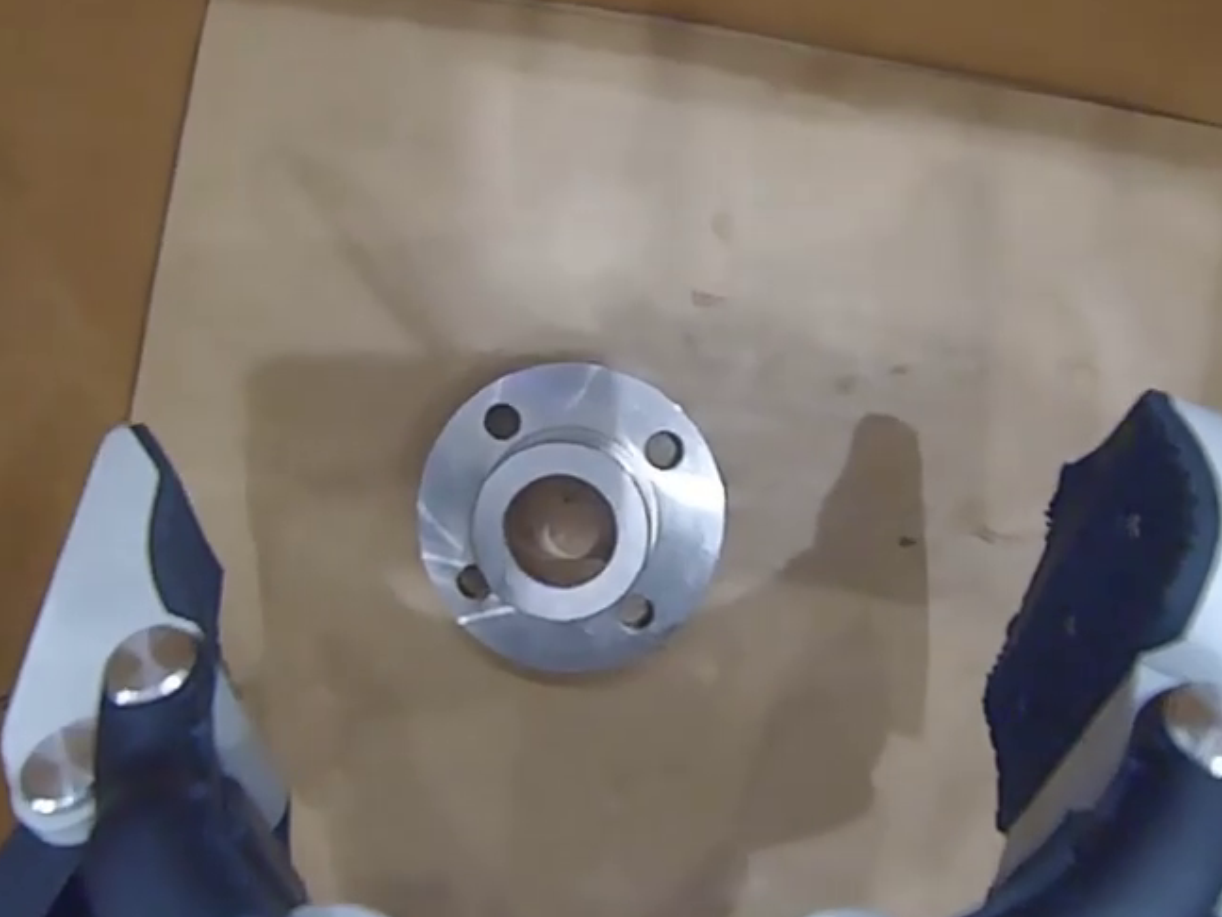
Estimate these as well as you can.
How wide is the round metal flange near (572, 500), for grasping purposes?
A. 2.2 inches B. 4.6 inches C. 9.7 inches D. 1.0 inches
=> A. 2.2 inches
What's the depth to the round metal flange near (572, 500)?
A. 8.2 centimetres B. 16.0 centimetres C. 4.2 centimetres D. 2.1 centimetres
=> B. 16.0 centimetres
